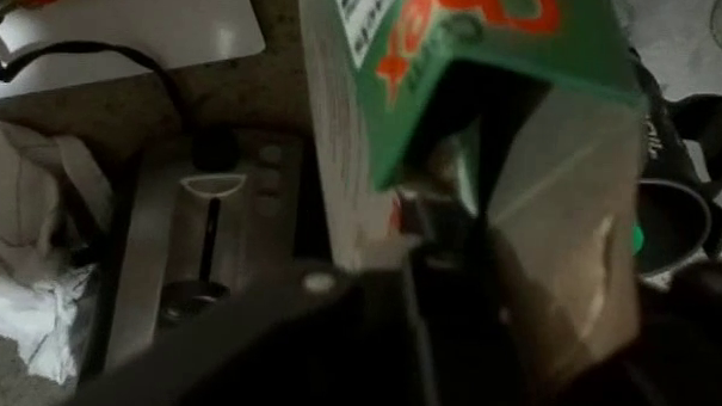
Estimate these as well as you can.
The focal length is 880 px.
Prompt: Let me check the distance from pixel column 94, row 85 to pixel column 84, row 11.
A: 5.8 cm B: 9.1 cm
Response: A

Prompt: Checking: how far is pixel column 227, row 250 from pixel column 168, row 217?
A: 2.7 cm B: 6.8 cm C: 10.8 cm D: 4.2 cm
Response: D

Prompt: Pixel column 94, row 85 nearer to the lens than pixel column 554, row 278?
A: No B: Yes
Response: A

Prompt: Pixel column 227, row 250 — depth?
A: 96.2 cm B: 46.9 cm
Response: B

